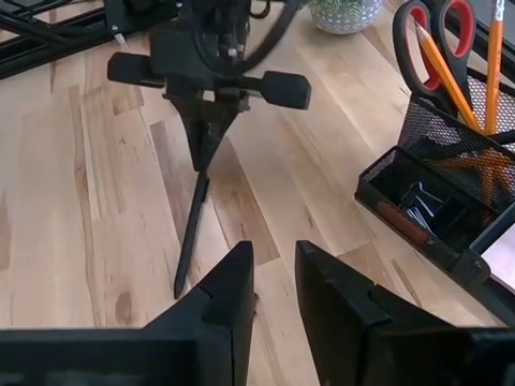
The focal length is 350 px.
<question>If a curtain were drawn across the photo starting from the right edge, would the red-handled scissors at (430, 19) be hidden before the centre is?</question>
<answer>yes</answer>
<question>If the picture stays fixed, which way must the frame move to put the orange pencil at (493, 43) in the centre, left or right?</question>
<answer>right</answer>
